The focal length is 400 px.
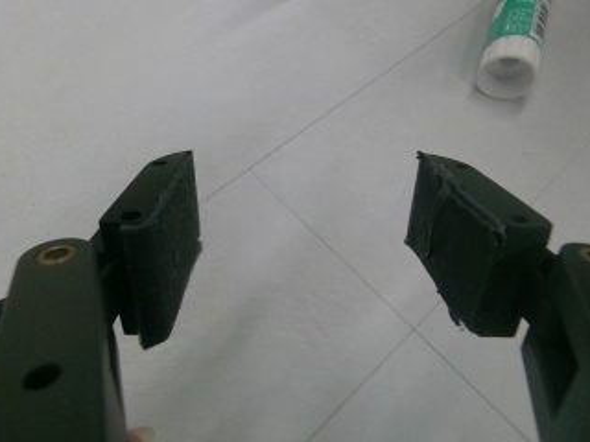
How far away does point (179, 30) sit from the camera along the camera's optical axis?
0.214m

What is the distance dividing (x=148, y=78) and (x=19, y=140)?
66mm

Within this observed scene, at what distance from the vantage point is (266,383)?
135mm

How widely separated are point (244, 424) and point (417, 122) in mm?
149

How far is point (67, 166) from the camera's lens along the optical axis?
171 millimetres

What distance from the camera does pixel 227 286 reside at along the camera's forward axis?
0.492 ft

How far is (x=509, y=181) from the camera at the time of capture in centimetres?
17.8

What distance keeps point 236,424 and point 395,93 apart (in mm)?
163

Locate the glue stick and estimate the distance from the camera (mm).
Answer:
(517,43), 182 mm

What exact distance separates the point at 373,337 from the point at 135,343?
0.084 metres

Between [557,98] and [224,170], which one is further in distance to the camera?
[557,98]

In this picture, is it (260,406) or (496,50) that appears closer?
(260,406)

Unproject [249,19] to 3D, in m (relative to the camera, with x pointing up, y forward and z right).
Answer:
(0.112, 0.220, -0.025)

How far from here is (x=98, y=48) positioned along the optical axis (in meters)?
0.206

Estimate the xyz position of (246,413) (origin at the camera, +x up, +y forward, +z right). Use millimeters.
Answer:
(-63, 130, -16)

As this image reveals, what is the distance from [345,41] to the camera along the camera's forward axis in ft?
0.706

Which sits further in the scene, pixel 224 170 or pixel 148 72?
pixel 148 72

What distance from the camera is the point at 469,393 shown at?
0.137m
